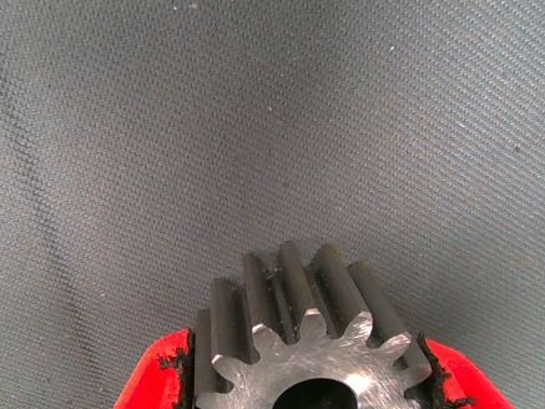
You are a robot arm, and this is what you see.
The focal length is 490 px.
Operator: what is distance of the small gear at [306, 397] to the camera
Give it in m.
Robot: The range from the camera to the small gear at [306, 397] is 0.087 metres.
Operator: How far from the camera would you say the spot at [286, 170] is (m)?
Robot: Relative to the camera, the spot at [286, 170] sits at a depth of 0.094 metres.
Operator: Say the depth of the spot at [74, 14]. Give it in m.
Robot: Measured from the camera, the spot at [74, 14] is 0.079 metres away.
